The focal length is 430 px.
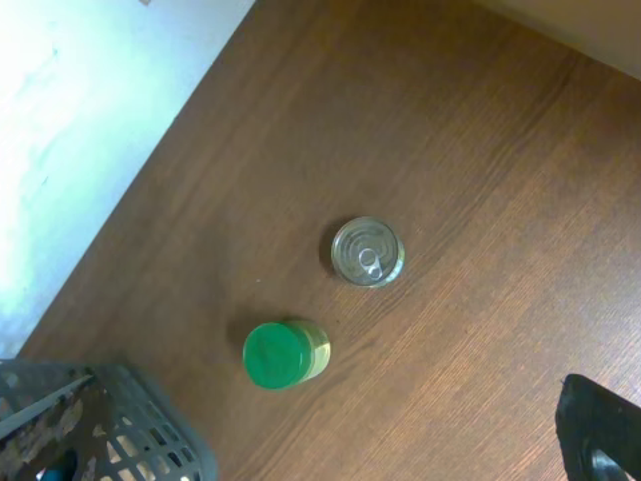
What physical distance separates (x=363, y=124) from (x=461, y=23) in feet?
0.524

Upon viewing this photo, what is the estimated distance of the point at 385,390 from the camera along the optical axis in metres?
0.467

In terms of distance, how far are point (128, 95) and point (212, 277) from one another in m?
0.255

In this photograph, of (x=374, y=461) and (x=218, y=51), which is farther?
(x=218, y=51)

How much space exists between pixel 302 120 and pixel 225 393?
354 mm

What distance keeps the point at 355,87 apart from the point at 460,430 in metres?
0.405

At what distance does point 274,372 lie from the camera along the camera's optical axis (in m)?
0.427

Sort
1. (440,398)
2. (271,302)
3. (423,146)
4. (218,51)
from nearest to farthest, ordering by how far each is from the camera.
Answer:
(440,398) < (423,146) < (271,302) < (218,51)

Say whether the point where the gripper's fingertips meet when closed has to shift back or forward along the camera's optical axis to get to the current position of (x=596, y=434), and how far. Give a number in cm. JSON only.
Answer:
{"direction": "back", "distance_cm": 1.8}

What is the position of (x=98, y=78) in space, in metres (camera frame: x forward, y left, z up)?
(0.515, 0.261, 0.191)

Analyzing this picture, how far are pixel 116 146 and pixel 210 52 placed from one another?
181 mm

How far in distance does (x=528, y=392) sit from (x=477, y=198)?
0.662 feet

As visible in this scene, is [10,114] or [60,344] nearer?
[10,114]

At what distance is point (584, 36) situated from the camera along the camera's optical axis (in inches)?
16.72

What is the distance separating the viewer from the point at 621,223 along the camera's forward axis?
40.6 cm

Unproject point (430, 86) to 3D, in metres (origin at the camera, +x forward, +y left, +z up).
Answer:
(0.495, -0.128, 0.178)

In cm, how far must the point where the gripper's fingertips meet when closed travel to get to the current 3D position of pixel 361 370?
40.3

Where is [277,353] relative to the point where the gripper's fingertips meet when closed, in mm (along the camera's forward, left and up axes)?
(333, 46, -76)

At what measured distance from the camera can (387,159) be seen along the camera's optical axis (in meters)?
0.501

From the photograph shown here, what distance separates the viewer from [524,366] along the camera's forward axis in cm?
42.1

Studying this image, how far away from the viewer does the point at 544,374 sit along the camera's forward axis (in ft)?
1.356

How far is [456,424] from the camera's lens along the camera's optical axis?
437 mm

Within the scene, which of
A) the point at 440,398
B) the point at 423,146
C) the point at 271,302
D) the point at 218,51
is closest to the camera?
the point at 440,398

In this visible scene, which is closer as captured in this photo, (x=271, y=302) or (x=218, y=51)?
(x=271, y=302)

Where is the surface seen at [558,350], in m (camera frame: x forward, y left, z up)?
(0.411, -0.232, -0.107)

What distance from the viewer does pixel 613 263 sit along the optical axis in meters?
0.404

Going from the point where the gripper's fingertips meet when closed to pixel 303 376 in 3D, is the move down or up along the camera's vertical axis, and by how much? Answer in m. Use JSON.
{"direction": "down", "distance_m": 0.099}
